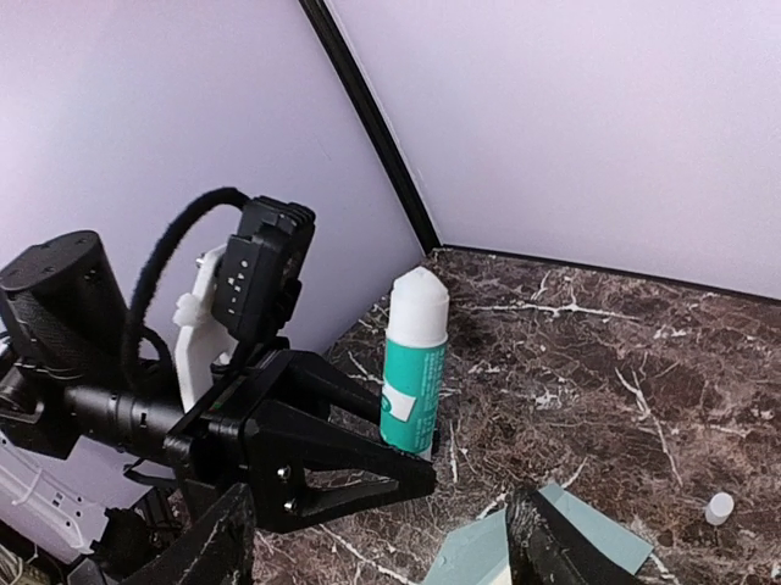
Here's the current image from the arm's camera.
Question: How wide must the gripper open to fit around the bottle? Reply in plain English.
Answer: It measures about 0.8 in.

